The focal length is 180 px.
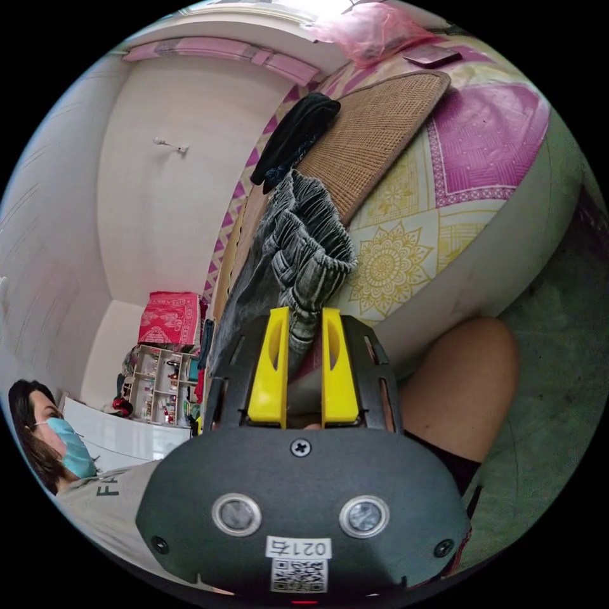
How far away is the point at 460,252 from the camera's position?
123 mm

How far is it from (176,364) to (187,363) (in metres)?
0.228

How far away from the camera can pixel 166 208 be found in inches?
71.24

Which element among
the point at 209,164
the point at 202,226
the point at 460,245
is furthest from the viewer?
the point at 202,226

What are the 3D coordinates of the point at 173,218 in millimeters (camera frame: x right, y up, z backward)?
(-1926, 1313, -1960)

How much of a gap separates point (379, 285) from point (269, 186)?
64.5 cm

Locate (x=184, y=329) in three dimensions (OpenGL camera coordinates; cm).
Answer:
(-223.4, -34.2, -280.7)

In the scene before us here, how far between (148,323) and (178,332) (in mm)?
628

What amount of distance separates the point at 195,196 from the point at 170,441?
133.19 inches

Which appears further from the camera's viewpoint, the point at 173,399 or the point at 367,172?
the point at 173,399

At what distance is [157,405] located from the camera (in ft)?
7.400

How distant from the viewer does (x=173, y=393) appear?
2.473 m

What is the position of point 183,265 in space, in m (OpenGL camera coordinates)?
(-2.133, 0.766, -2.598)

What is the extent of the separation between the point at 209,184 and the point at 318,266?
252.6 centimetres

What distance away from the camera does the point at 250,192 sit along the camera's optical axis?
1823 mm

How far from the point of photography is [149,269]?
96.83 inches

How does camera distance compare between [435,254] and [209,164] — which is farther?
[209,164]

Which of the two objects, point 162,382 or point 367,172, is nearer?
point 367,172

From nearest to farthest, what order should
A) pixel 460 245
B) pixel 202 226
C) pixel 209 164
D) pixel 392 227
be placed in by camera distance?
pixel 460 245 < pixel 392 227 < pixel 209 164 < pixel 202 226

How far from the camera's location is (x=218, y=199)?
193.5 centimetres

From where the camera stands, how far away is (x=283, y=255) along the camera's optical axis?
281 millimetres

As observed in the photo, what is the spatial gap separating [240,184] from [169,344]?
9.245ft

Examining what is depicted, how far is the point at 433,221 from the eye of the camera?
0.148m
